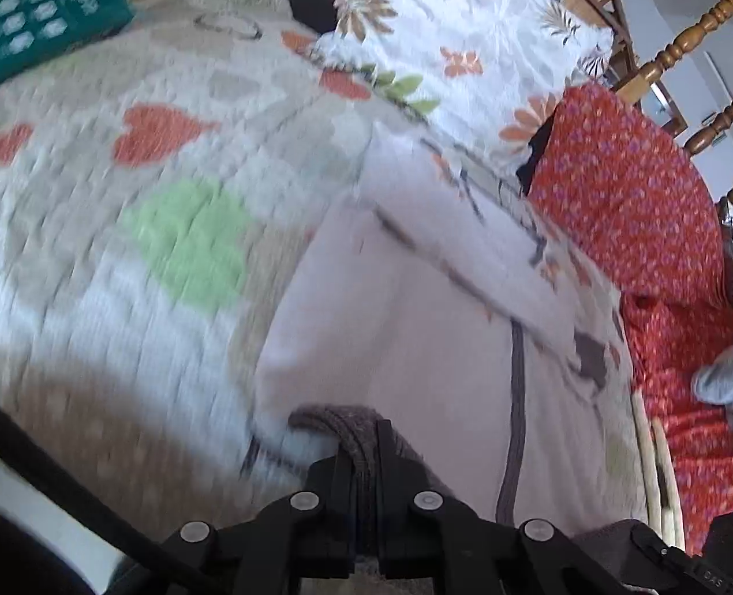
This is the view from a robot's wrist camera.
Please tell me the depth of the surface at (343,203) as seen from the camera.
about 29.7 cm
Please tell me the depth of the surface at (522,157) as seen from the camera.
about 58.9 cm
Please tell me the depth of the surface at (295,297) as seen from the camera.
about 20.9 cm
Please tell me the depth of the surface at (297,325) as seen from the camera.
about 19.7 cm
